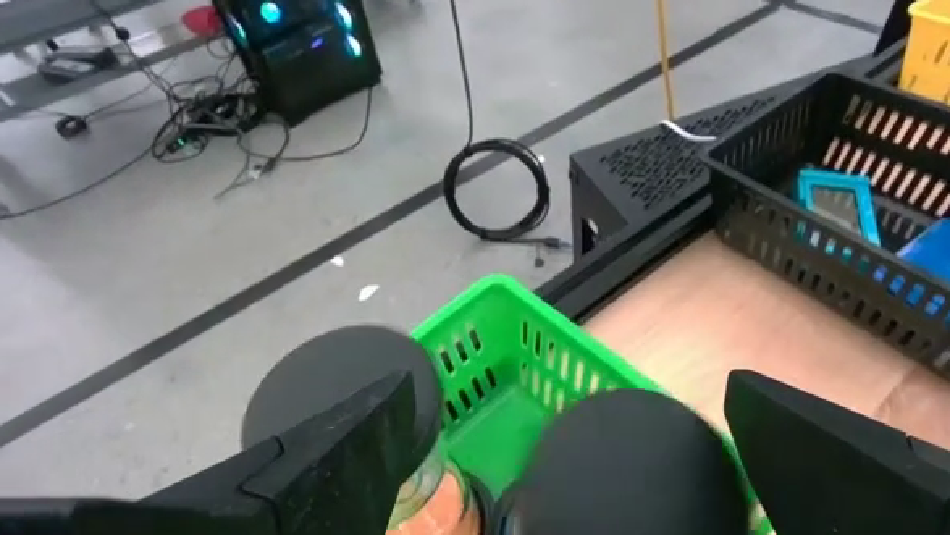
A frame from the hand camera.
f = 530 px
From the end effector fingertips to the dark round cap at 632,493 it is 27 millimetres.
From the end effector fingertips to the black tray at 944,160 it is 258 millimetres.
